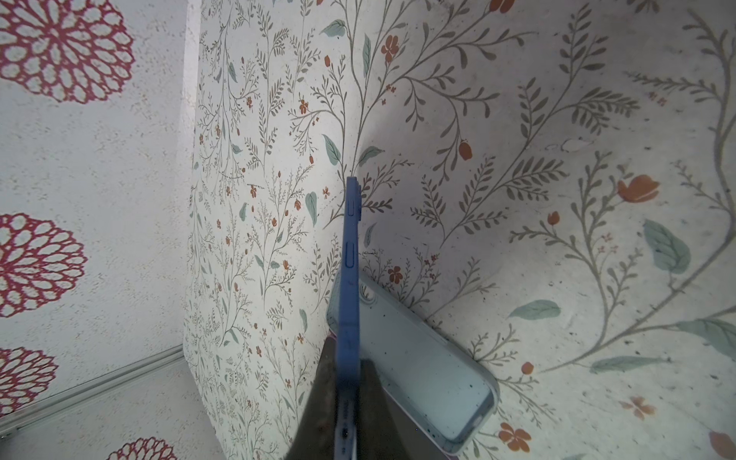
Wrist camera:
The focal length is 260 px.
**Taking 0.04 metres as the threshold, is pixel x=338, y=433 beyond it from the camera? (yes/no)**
Yes.

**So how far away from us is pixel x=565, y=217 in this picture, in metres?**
About 0.136 metres.

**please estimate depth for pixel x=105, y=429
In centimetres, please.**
About 62.0 centimetres.

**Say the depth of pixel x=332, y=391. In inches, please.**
About 3.0 inches.

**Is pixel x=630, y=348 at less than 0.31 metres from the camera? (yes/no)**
Yes.

